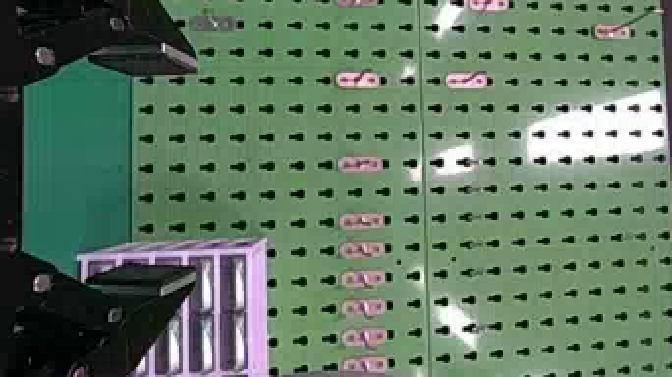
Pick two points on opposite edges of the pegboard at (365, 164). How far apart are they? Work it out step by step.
Real size ≈ 98.3 cm
Edge pixels: (134, 164), (669, 164)
Size in the image = 669 − 134 = 535 px
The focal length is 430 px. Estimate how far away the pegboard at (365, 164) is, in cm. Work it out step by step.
Distance from the camera = focal length × real size / size in the image = 430 × 98.3 / 535 = 79.0 cm
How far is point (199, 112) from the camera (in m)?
0.718
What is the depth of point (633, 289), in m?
0.801
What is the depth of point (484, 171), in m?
0.776
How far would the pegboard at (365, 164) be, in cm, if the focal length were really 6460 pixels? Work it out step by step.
Distance from the camera = focal length × real size / size in the image = 6460 × 98.3 / 535 = 1186.9 cm
